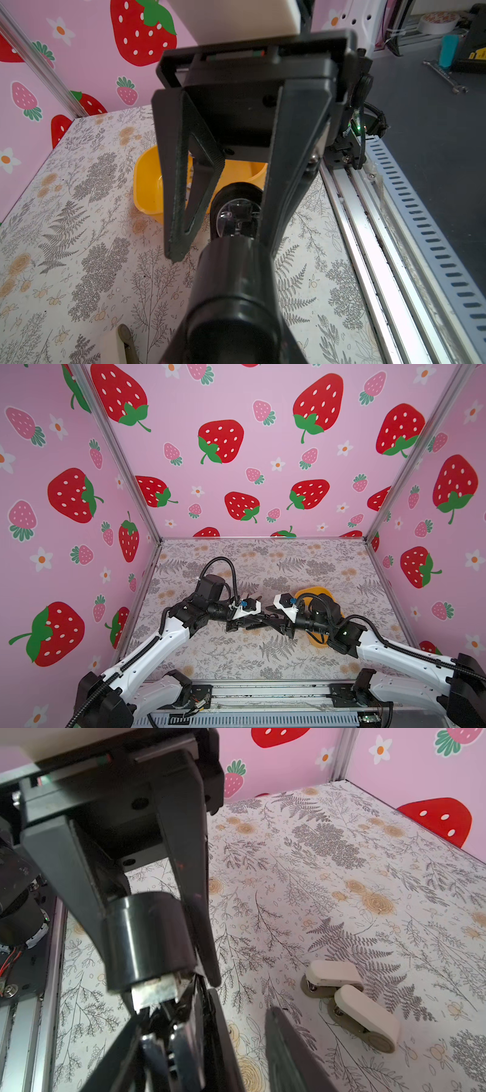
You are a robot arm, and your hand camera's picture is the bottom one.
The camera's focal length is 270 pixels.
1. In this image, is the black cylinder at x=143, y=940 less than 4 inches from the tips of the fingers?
yep
